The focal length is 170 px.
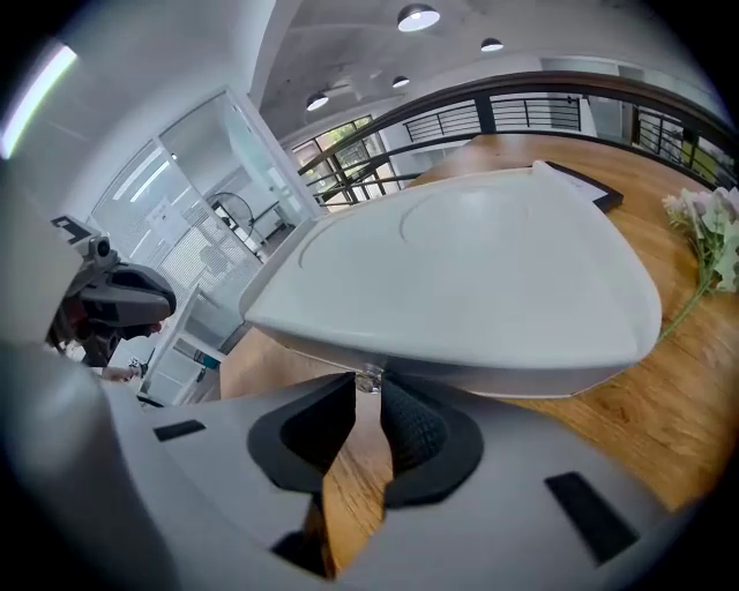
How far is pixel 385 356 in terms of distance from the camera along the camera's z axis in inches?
3.21

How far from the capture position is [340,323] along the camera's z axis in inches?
3.71

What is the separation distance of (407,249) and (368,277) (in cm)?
2.8

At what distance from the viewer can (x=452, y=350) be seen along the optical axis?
6.1cm

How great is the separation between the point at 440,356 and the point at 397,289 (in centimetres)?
3.9

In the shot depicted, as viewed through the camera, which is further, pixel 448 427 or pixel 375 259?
pixel 375 259

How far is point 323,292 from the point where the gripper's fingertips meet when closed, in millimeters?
58

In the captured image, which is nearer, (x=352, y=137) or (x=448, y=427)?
(x=448, y=427)

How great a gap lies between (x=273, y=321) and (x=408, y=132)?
7489mm

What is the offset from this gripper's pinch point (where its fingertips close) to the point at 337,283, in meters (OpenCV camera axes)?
(-0.012, -0.059, 0.003)

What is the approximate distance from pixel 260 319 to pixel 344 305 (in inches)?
3.16

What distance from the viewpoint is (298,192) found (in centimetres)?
197.5

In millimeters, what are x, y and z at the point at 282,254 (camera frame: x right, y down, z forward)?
(-83, -37, 157)

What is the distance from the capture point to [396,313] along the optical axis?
0.267 feet

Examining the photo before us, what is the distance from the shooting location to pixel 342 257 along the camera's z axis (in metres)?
0.121

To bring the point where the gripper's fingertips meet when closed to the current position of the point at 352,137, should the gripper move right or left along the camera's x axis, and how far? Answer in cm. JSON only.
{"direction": "left", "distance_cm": 10.4}

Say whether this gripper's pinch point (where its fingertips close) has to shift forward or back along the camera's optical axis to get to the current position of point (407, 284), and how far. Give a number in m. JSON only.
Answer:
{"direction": "back", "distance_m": 0.019}

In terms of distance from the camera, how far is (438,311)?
0.072 meters

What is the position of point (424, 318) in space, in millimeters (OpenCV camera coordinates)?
(24, 11, 73)

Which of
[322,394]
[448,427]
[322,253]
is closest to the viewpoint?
[448,427]

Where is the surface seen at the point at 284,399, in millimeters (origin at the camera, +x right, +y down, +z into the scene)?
(-36, 46, 64)

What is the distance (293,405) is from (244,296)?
125 millimetres

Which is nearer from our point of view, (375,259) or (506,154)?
(375,259)

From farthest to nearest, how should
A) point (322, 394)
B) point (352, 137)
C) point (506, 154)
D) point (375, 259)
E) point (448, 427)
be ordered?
point (352, 137), point (506, 154), point (375, 259), point (322, 394), point (448, 427)

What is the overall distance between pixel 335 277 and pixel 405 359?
0.220 feet

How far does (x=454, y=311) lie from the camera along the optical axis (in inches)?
2.68

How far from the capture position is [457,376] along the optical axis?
71 millimetres
